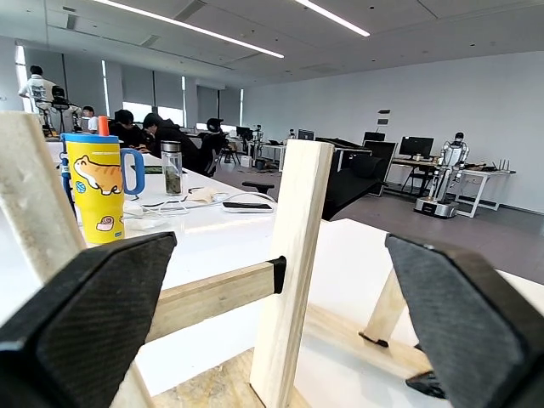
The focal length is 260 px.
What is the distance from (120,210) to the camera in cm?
52.4

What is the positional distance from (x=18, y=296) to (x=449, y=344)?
480 millimetres

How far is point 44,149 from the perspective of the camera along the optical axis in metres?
0.097

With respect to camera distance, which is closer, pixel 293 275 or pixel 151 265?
pixel 151 265

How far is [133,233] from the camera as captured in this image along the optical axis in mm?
573

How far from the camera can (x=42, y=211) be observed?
9.9 cm

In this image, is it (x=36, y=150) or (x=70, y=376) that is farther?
(x=36, y=150)

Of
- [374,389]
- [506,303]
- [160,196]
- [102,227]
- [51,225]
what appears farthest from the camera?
[160,196]

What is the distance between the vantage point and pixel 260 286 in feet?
0.605

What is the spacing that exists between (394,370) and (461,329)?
25.4cm

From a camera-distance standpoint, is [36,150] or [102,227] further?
[102,227]

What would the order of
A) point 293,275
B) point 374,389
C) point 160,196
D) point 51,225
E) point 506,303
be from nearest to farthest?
point 506,303 < point 51,225 < point 293,275 < point 374,389 < point 160,196

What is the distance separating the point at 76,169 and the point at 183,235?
0.225 metres

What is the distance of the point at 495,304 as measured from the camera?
4.9 centimetres

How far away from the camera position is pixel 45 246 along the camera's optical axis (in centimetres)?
9.9

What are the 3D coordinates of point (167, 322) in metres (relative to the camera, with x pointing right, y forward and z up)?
(-0.061, 0.143, -0.055)

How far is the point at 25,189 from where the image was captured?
0.095 metres

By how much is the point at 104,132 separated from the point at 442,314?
0.584 meters

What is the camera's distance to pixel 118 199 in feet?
1.679

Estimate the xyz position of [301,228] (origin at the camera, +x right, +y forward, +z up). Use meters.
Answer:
(0.017, 0.188, -0.004)

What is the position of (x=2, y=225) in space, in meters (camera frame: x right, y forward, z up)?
(-0.598, 0.552, -0.006)

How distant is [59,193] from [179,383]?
0.695 feet

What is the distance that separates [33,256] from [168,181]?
0.868 meters
